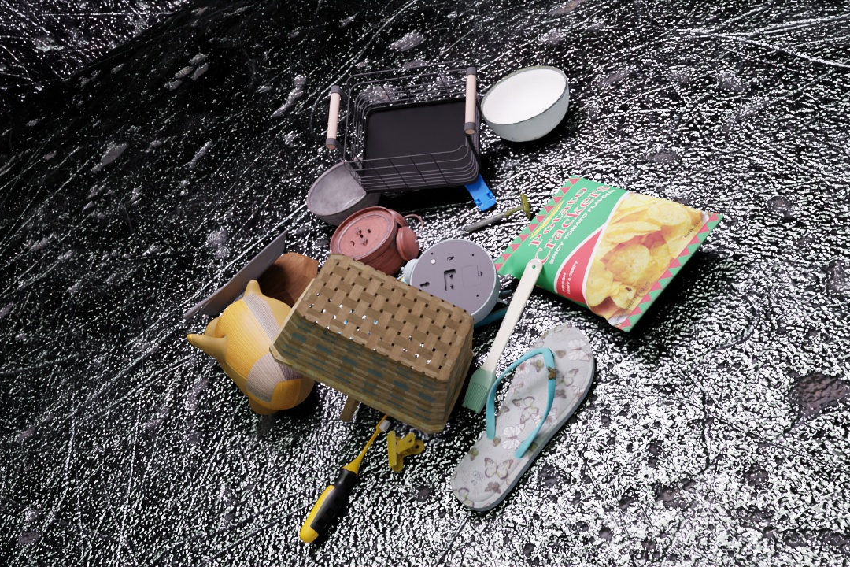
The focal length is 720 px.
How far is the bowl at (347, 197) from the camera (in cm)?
131.2
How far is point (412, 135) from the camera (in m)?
1.110
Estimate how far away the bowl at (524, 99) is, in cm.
124.6
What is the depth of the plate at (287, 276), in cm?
127.9
